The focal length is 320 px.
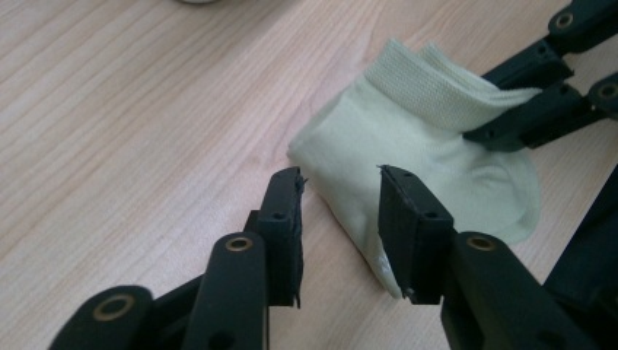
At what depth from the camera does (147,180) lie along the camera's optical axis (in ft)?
0.462

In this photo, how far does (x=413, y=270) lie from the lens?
0.075 meters

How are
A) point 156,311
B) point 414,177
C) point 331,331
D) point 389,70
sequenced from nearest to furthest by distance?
point 156,311 → point 414,177 → point 389,70 → point 331,331

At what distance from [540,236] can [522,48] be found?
0.100 metres

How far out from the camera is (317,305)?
5.21 inches

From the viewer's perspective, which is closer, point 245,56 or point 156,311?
point 156,311

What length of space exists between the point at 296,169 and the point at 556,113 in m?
0.095

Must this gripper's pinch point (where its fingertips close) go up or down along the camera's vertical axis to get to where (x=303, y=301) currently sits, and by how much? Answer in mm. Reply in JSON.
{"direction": "down", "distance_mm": 45}

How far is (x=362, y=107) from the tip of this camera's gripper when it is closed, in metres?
0.033

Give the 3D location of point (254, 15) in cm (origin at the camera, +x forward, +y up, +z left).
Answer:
(16.4, 8.3, 2.9)

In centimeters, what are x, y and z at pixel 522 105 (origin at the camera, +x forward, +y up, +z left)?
(11.9, 2.6, -8.1)

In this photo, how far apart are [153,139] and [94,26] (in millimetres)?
69

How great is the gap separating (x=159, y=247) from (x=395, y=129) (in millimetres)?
108

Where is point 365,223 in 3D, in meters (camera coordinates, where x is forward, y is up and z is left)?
(0.112, -0.017, -0.020)

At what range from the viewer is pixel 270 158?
0.146 meters

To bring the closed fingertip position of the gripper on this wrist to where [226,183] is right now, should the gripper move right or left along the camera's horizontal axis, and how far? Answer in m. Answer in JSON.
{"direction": "left", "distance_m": 0.047}

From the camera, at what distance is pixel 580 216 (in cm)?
14.9

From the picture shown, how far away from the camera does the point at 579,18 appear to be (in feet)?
0.367

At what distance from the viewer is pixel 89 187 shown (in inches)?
5.46

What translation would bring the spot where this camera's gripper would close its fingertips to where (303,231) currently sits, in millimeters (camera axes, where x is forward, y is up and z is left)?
(26, -17, 12)

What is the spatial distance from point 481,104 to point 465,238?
2.84 inches

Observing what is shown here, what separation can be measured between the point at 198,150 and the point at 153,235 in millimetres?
42

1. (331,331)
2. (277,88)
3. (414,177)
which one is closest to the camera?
(414,177)

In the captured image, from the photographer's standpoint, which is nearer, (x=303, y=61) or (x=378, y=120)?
(x=378, y=120)

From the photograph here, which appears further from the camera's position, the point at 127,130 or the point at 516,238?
the point at 127,130

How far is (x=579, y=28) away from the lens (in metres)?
0.112

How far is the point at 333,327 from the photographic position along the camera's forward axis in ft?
0.429
